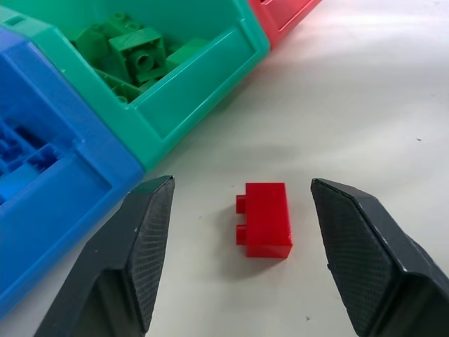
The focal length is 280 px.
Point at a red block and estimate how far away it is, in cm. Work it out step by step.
Pixel: (266, 220)
Opposite edges: (264, 182), (264, 258)
Span in pixels = 258 - 182 = 76 px
Physical span ~ 3.5 cm
Distance from the camera = focal length * physical span / span in pixels = 280 * 3.5 / 76 = 12.9 cm
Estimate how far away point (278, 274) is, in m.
0.125
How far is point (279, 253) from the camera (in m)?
0.124
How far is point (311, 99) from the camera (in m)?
0.196
